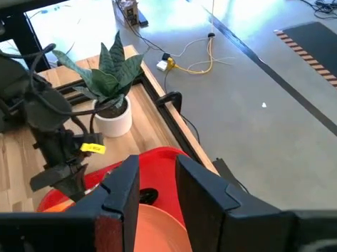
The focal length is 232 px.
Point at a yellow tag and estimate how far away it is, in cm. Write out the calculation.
Location: (92, 147)
Opposite edges: (80, 146), (105, 149)
Apparent span = sqrt((105 - 80)^2 + (149 - 146)^2) = 25 px
Physical span ≈ 4.5 cm
Distance = focal length * physical span / apparent span = 232 * 4.5 / 25 = 41.8 cm
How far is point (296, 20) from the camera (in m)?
2.292
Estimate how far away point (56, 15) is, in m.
2.529
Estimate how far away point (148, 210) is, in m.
0.467
